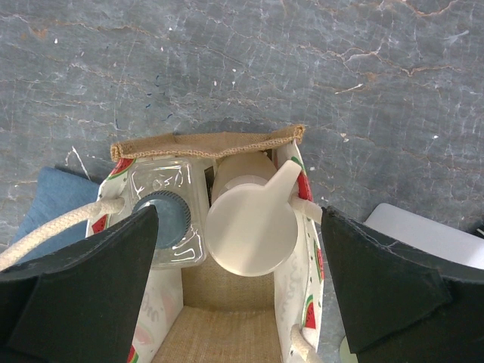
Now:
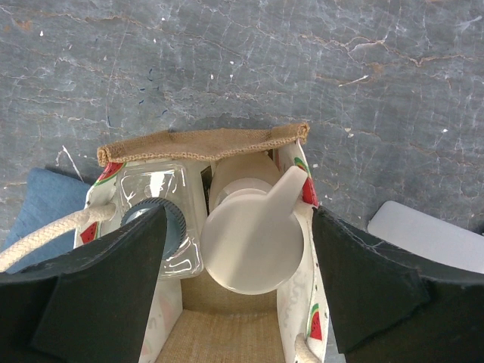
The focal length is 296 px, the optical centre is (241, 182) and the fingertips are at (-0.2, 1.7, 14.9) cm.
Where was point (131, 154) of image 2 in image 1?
[142, 151]
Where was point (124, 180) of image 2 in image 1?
[134, 174]
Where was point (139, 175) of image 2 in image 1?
[149, 169]
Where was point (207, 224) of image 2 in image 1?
[209, 214]
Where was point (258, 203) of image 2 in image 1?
[257, 193]
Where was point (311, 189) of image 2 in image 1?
[306, 185]
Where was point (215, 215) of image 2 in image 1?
[217, 205]
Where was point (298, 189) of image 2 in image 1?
[292, 181]
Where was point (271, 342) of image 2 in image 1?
[268, 336]
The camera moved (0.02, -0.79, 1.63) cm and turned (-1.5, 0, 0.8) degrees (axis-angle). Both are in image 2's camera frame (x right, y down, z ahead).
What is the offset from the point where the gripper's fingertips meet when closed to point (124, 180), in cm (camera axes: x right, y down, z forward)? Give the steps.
Match in image 1: (134, 174)
Lens distortion: small
With the camera's turn undone = (134, 174) rotated by (1.5, 0, -0.8) degrees = (134, 168)
Parallax in y = 168 - 180 = -12 px
Pixels from centre = 168 - 182 = -14 px
Depth = (focal length * move down - pixels from centre * move ahead) / parallax = (296 * (-0.79) - (-14) * 1.63) / (-12) = (-233.84 - (-22.82)) / (-12) = -211.02 / (-12) = 17.6 cm
Right of the camera = (x - centre x) * depth / focal length = (124 - 241) * 17.6 / 296 = -7.0 cm
Down from the camera = (y - centre y) * depth / focal length = (180 - 182) * 17.6 / 296 = -0.1 cm
Offset = (right, down, depth) - fingertips = (-7.0, -0.1, 17.6) - (-0.2, 1.7, 14.9) = (-6.8, -1.8, 2.7) cm
Between the fingers? no
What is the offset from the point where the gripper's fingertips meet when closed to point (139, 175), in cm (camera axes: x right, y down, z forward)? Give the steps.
Match in image 1: (149, 169)
Lens distortion: small
With the camera's turn undone = (149, 169) rotated by (1.5, 0, -0.8) degrees = (149, 163)
Parallax in y = 163 - 175 = -12 px
Pixels from centre = 163 - 182 = -19 px
Depth = (focal length * move down - pixels from centre * move ahead) / parallax = (296 * (-0.79) - (-19) * 1.63) / (-12) = (-233.84 - (-30.97)) / (-12) = -202.87 / (-12) = 16.9 cm
Right of the camera = (x - centre x) * depth / focal length = (139 - 241) * 16.9 / 296 = -5.8 cm
Down from the camera = (y - centre y) * depth / focal length = (175 - 182) * 16.9 / 296 = -0.4 cm
Offset = (right, down, depth) - fingertips = (-5.8, -0.4, 16.9) - (-0.2, 1.7, 14.9) = (-5.6, -2.1, 2.0) cm
Between the fingers? no
